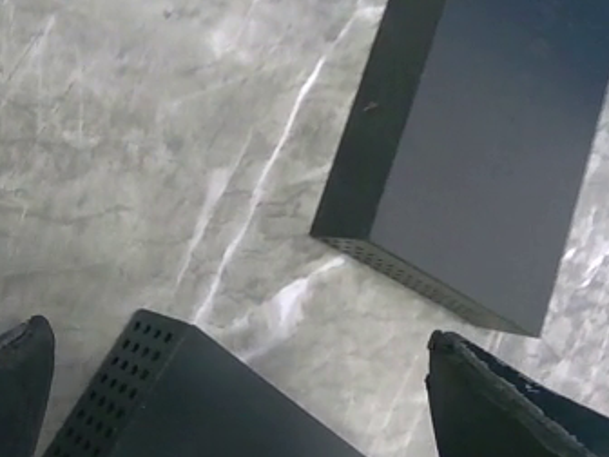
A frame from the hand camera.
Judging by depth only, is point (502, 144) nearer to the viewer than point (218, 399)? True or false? False.
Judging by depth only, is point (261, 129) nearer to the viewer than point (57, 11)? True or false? False.
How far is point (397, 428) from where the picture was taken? Approx. 25.0 cm.
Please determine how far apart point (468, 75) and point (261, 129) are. Approx. 6.8 cm.
